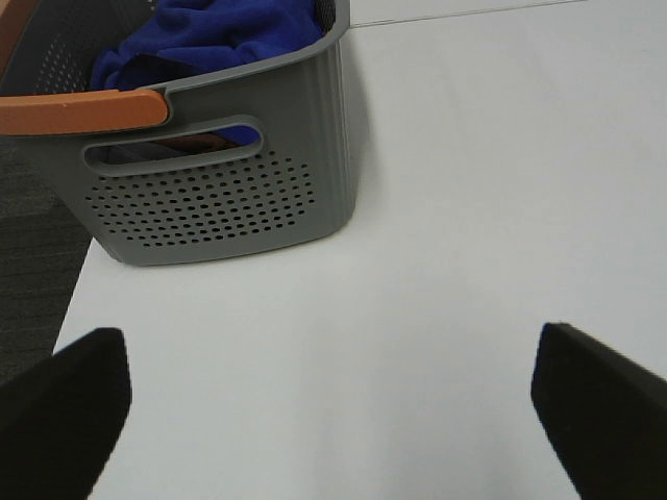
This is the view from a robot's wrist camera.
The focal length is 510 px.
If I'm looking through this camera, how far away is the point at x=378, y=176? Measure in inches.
19.9 inches
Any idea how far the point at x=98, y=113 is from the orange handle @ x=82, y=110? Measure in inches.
0.3 inches
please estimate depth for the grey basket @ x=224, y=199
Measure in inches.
15.5 inches
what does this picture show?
A gripper's view of a white table with a laundry-style basket holding some cloth near the top left corner.
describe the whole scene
A plastic basket with small holes in its side sits at the upper left of a white table, with bunched-up fabric inside and an orange handle across part of its rim. The rest of the tabletop is mostly bare. Two dark gripper fingers poke in at the lower left and lower right edges.
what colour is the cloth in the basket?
Royal blue
